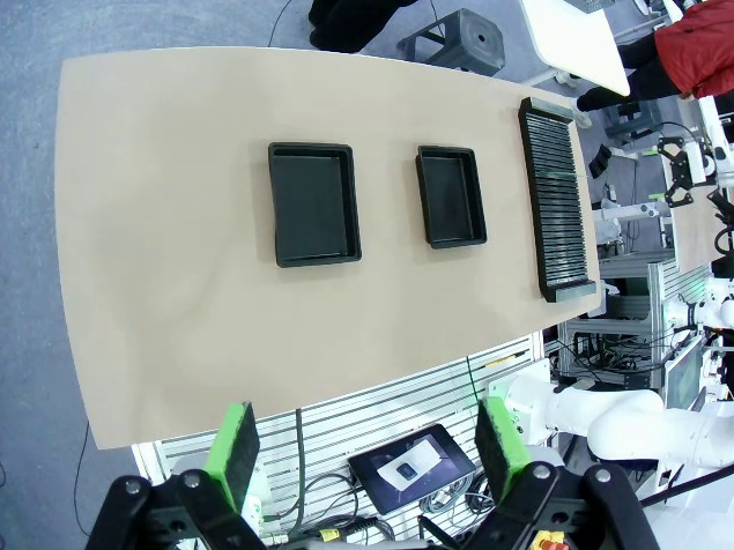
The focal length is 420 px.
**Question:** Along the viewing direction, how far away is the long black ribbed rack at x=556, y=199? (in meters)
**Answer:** It's roughly 0.918 m from the lens.

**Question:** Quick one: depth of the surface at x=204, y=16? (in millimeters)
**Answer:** Looks like 1357 mm.

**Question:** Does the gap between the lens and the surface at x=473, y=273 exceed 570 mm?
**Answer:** yes

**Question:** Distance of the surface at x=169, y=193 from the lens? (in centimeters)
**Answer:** Estimated at 54.8 cm.

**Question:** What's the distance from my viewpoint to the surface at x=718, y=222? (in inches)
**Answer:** About 69.2 in from the camera.

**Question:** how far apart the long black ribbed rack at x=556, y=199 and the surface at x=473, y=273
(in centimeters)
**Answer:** Somewhere around 32.0 cm.

